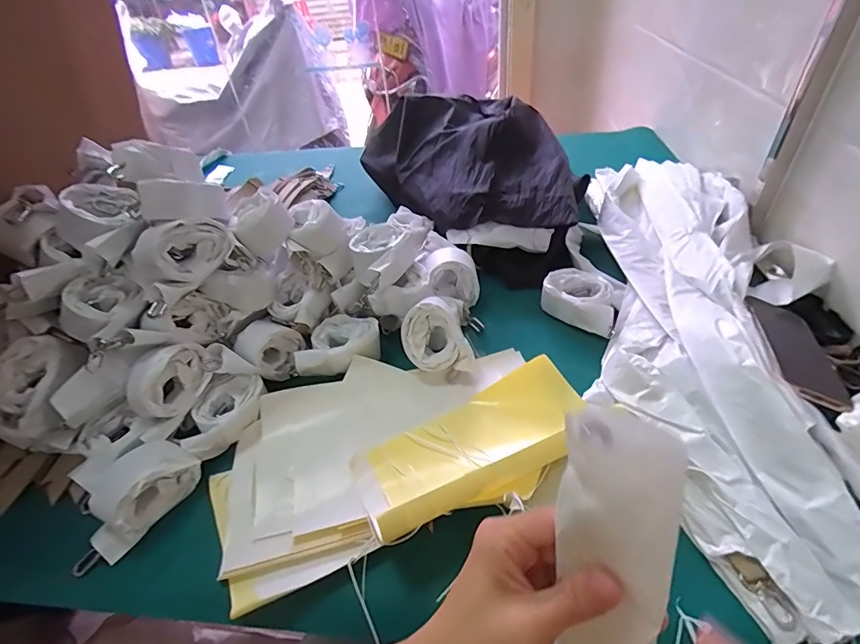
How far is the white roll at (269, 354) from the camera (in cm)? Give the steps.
Edges: (233, 342), (294, 370)
Real size ~ 9.1 cm
Size in the image = sqrt((294 - 233)**2 + (370 - 342)**2) = 67 px
Focal length ~ 440 px
Depth = focal length * real size / size in the image = 440 * 9.1 / 67 = 59.8 cm
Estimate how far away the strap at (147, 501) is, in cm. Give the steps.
Edges: (91, 545), (189, 453)
Real size ~ 14.2 cm
Size in the image = sqrt((189 - 91)**2 + (545 - 453)**2) = 134 px
Depth = focal length * real size / size in the image = 440 * 14.2 / 134 = 46.6 cm
